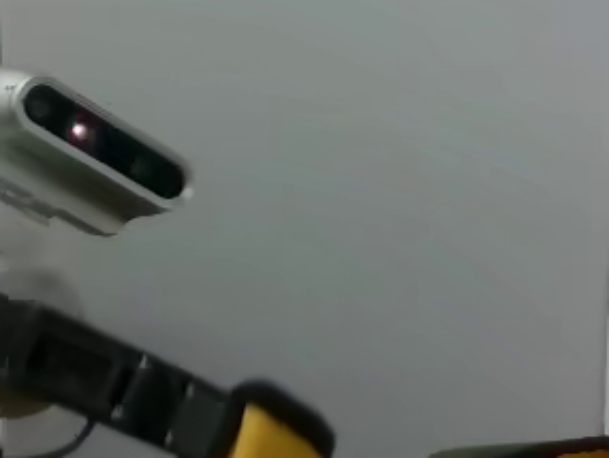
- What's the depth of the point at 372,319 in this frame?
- 80.8 cm
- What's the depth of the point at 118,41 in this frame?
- 74.6 cm
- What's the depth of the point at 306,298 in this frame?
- 79.5 cm
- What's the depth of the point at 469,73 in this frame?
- 81.0 cm
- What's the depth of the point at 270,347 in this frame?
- 79.1 cm
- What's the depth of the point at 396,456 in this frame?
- 82.1 cm
